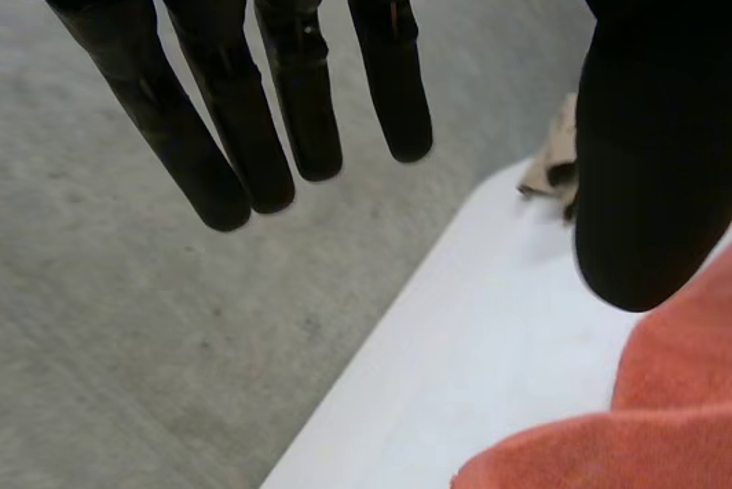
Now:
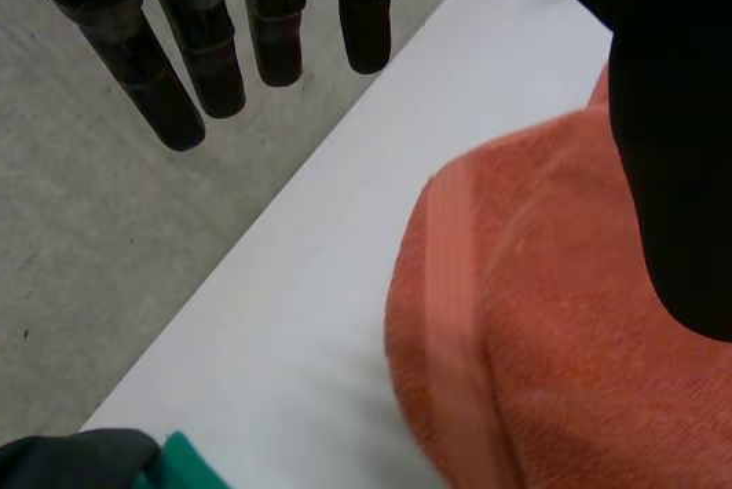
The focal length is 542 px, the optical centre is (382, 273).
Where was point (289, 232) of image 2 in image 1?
out of view
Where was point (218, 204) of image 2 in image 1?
[222, 471]
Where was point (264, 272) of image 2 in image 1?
out of view
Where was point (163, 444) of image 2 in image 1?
out of view
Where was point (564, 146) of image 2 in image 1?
[594, 458]
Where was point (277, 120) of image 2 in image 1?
[284, 373]
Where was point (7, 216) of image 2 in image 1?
out of view
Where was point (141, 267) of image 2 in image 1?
out of view
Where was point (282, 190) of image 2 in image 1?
[290, 447]
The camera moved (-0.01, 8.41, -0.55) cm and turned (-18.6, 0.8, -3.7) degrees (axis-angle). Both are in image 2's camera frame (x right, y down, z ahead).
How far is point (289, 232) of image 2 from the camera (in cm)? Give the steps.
Same point in image 1: out of view, so can't triangulate
Depth ~ 55.0 cm
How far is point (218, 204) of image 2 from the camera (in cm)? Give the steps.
Same point in image 1: (222, 471)
Lens distortion: small
Without the rotation = (222, 471) rotated by (18.6, -0.8, 3.7) degrees = (217, 277)
Shift in y = 277 - 204 = 73 px
Pixels from centre = 277 - 273 = 4 px
Depth = (focal length * move down - pixels from centre * move ahead) / shift = (542 * 8.41 - 4 * (-0.55)) / 73 = (4558.22 - (-2.2)) / 73 = 4560.42 / 73 = 62.5 cm
